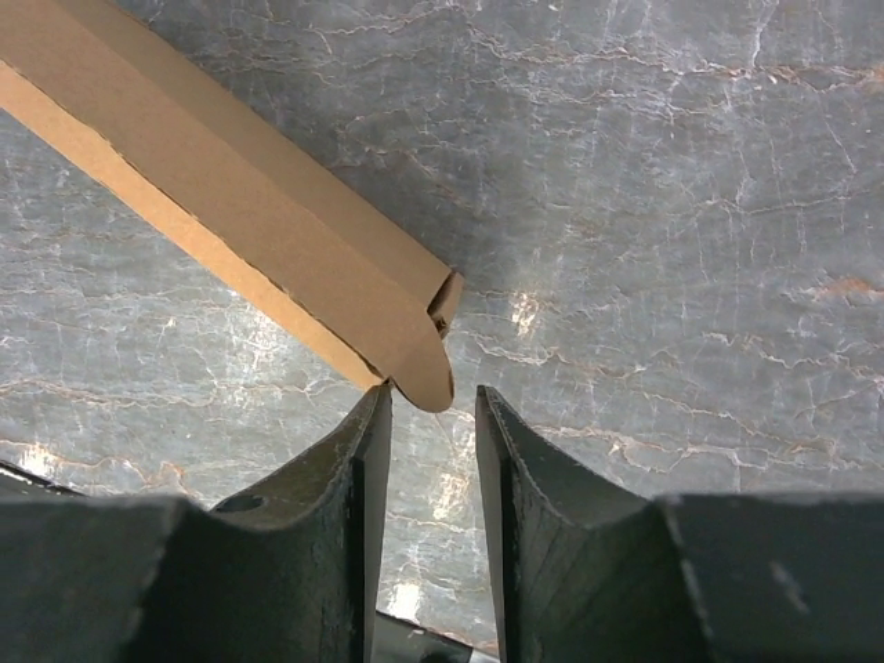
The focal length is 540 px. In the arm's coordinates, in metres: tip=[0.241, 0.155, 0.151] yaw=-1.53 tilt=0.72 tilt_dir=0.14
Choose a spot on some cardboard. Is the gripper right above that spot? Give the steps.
Cardboard: at (90, 79)
Spot straight below the gripper: (431, 398)
Error right in the picture ≈ -0.085 m
Error up in the picture ≈ 0.084 m
Picture right, in the arm's axes = (cos(yaw), sin(yaw)) = (cos(-1.53), sin(-1.53)) = (0.041, -0.999)
Picture up, in the arm's axes = (-sin(yaw), cos(yaw)) = (0.999, 0.041)
Move = error right * picture right + error up * picture up = -0.085 * (0.041, -0.999) + 0.084 * (0.999, 0.041) = (0.080, 0.088) m
New position = tip + move = (0.241, 0.155) + (0.080, 0.088) = (0.321, 0.243) m
Distance to move = sqrt(0.080^2 + 0.088^2) = 0.119 m
Lined up (within 0.02 m)? 0.119 >= 0.02, so no
